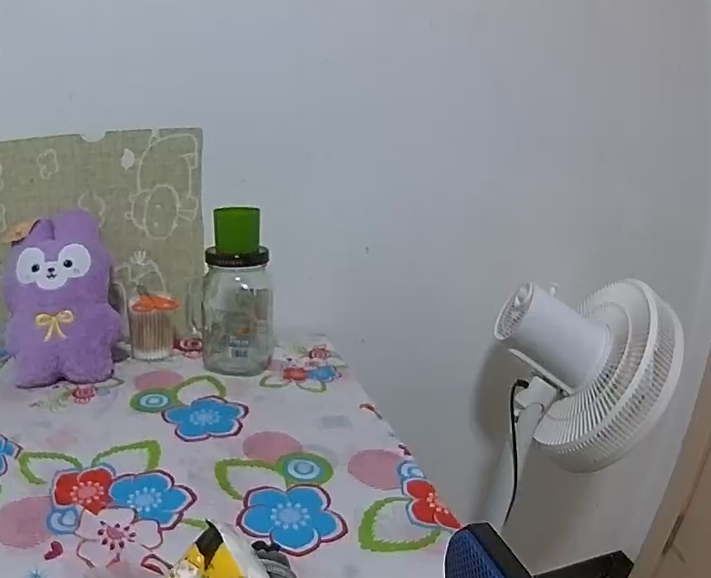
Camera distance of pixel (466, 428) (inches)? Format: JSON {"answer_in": 37.4}
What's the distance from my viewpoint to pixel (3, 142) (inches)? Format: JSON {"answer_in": 23.8}
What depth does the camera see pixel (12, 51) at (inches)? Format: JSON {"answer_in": 22.9}
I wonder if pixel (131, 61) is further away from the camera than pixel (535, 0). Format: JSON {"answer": false}
